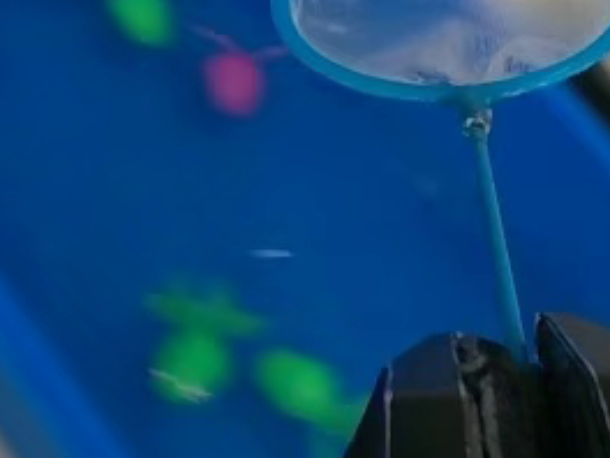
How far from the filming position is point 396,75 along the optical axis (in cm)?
18.4

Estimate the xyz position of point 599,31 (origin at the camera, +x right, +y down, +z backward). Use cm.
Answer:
(5.9, -4.0, -18.0)

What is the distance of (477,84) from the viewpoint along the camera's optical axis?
0.180 meters

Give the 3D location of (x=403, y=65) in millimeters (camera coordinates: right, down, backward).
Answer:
(20, -33, -185)

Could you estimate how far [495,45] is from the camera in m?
0.184

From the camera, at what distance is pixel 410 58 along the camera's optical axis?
0.186 metres

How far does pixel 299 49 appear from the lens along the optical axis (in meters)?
0.193

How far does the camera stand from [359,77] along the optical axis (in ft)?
0.611

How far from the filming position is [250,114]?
348 mm

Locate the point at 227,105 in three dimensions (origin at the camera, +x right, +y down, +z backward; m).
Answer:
(-0.027, -0.045, -0.347)

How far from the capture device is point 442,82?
0.182 meters

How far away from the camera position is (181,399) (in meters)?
0.275
